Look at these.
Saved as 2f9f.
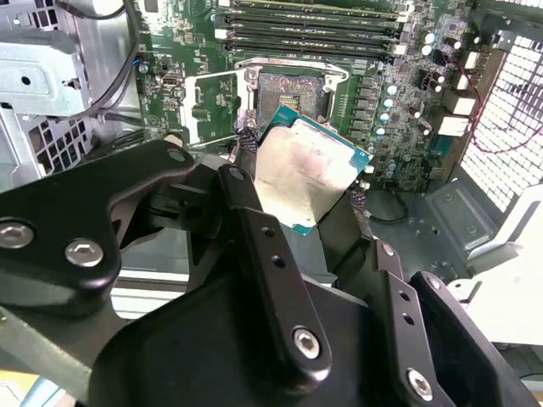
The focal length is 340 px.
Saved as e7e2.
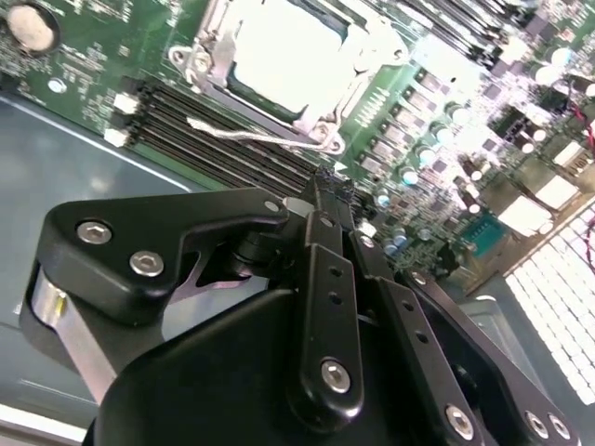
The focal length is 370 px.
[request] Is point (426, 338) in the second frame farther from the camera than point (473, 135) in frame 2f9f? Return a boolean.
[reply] False
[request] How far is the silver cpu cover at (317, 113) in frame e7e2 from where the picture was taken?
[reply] 7.5 inches
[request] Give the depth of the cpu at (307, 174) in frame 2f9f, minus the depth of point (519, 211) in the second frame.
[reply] -1.9 inches
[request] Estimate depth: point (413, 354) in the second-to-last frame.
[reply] 2.9 inches
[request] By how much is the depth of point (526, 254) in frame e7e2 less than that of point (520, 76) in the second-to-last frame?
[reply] 1.6 inches
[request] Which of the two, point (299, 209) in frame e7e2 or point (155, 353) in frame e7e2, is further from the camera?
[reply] Point (299, 209) in frame e7e2
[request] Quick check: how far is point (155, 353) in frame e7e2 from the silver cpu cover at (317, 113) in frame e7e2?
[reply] 6.1 inches
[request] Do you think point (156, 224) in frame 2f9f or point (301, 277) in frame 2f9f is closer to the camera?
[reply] Point (301, 277) in frame 2f9f
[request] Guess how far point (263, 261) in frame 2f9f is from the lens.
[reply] 3.0 inches
